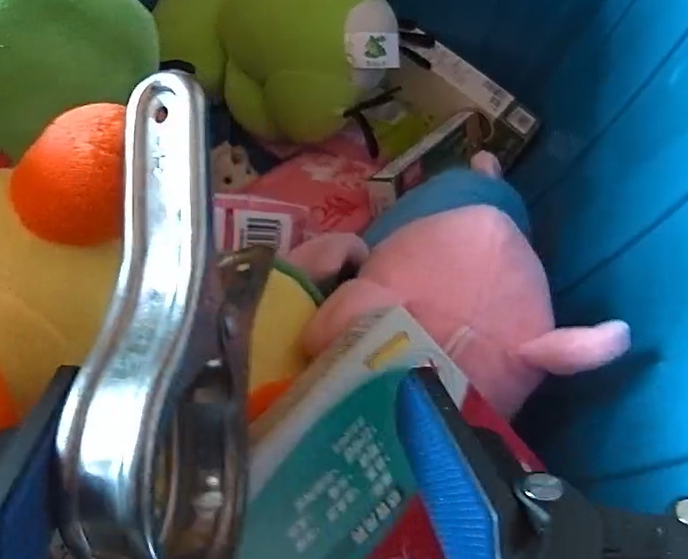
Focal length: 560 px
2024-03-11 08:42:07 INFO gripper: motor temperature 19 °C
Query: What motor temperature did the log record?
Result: 19 °C
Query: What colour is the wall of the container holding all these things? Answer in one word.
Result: Blue
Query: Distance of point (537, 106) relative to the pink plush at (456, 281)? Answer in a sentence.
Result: I get 278 mm.
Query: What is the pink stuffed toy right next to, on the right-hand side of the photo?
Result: It is next to the blue wall of the container.
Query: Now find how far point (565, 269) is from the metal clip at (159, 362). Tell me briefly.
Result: Close to 233 mm.
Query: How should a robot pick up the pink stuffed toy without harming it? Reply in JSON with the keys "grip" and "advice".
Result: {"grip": "gentle", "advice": "Close softly around the plump body and lift slowly, without tugging on the thin limb that sticks out."}
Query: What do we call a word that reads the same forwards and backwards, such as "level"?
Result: A word that reads the same in both directions is called a palindrome.
